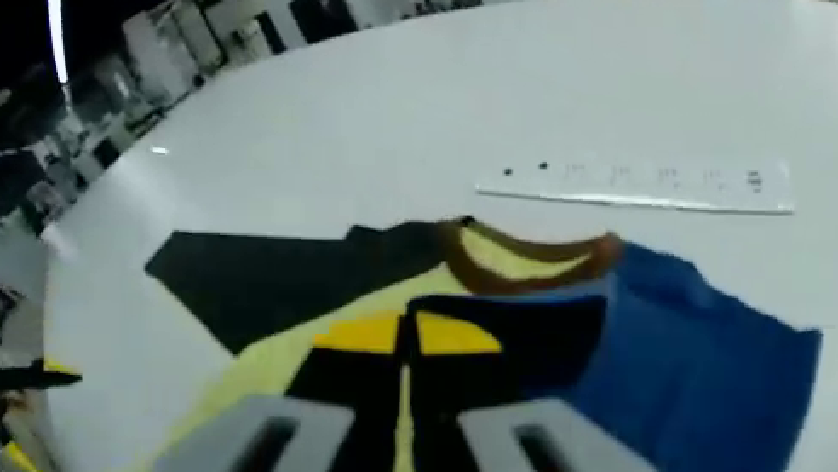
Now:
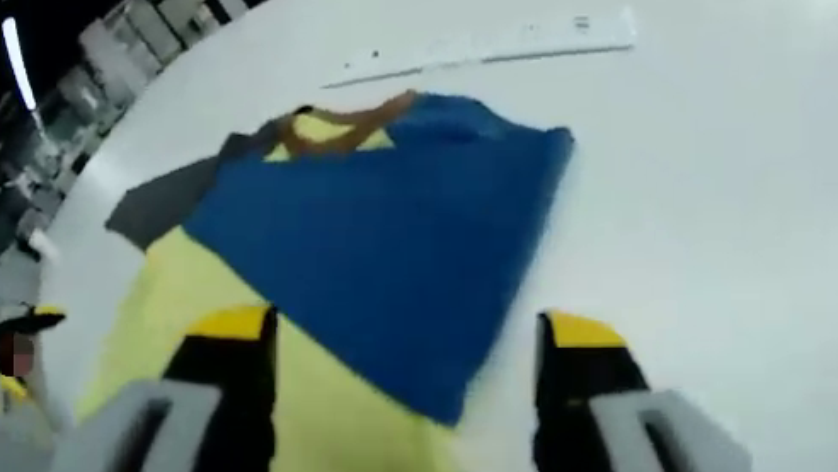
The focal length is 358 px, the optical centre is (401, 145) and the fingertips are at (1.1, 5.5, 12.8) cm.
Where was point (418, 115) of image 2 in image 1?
[633, 269]
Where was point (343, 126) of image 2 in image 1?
[536, 263]
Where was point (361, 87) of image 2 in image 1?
[531, 207]
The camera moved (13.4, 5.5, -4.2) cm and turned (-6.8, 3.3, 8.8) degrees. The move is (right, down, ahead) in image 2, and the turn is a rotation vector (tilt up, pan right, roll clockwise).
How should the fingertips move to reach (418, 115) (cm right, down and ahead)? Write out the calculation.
In image 1: (633, 269)
Lens distortion: too large to triangulate
Depth ≈ 24.0 cm
Right of the camera = (x - centre x) × depth / focal length = (418 - 401) × 24.0 / 358 = 1.1 cm
Down from the camera = (y - centre y) × depth / focal length = (115 - 145) × 24.0 / 358 = -2.0 cm
From the fingertips = (right, down, depth) - fingertips = (1.1, -2.0, 24.0) - (1.1, 5.5, 12.8) = (0.0, -7.5, 11.2) cm
Between the fingers? no
